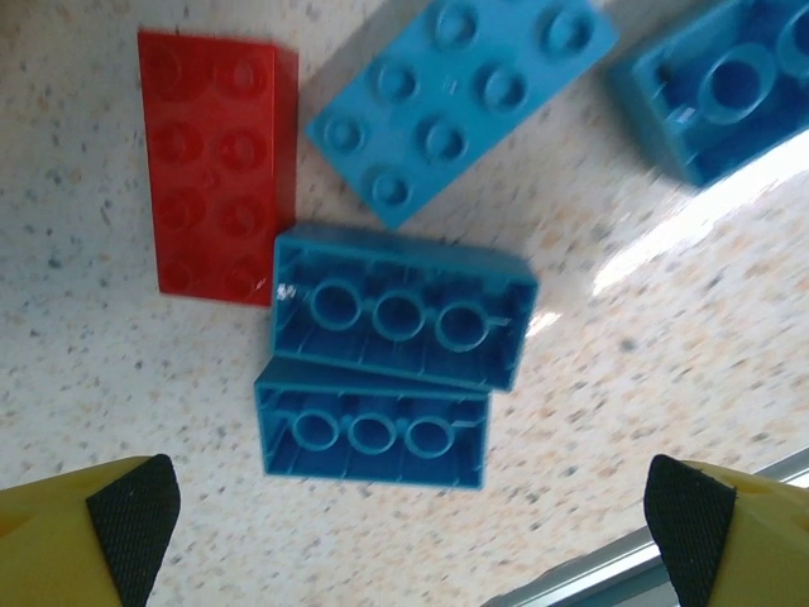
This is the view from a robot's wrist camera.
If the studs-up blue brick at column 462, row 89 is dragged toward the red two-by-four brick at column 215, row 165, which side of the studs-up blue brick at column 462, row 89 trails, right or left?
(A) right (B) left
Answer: A
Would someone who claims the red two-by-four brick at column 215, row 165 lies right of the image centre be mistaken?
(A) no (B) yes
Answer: B
